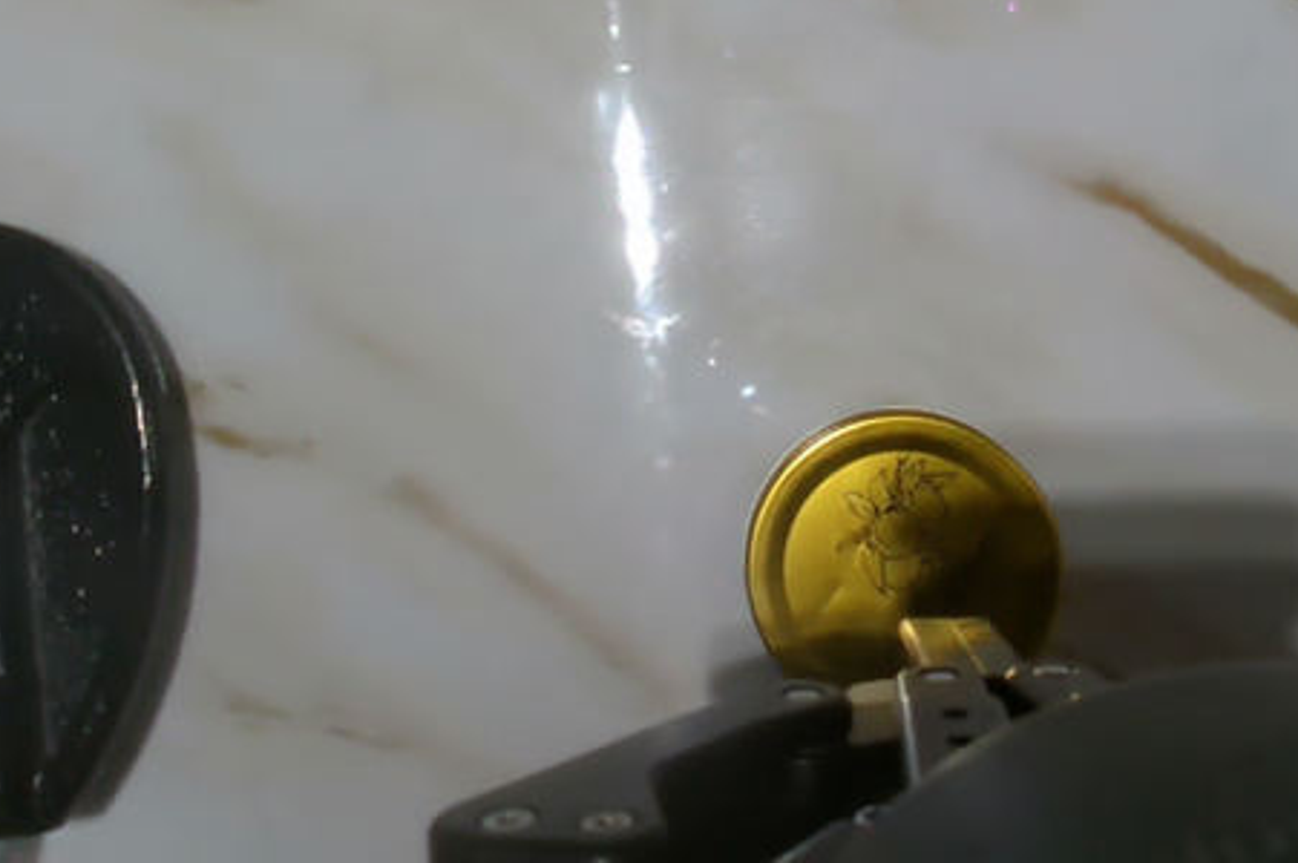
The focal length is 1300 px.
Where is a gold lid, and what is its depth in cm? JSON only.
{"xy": [902, 519], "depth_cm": 28.9}
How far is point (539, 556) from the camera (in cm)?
30.7
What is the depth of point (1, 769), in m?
0.287
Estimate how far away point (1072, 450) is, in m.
0.302
